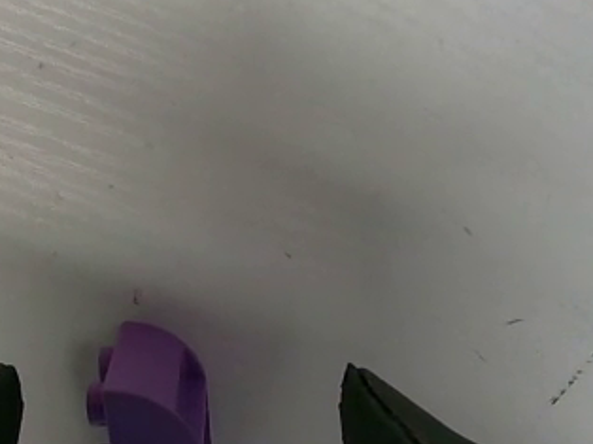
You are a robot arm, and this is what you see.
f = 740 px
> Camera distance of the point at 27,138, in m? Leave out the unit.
0.154
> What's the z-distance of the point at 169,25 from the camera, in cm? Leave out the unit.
15.0
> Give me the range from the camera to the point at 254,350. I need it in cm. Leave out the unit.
17.5
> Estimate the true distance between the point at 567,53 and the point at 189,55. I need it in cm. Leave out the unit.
7.6
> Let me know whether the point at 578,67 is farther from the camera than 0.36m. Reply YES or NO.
NO.
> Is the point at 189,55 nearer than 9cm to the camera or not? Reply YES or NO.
NO.
